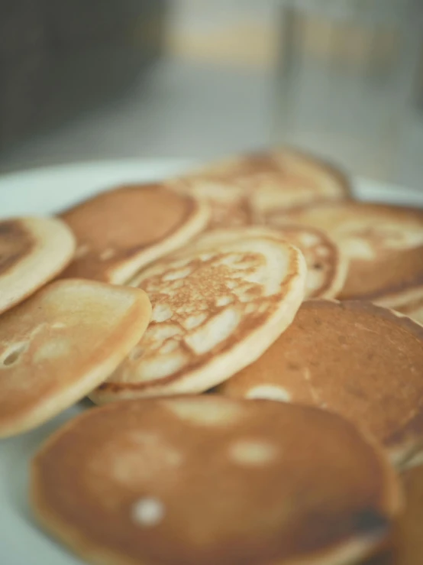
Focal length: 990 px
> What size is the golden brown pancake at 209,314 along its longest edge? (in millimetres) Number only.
78
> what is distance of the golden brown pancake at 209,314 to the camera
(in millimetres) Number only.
311
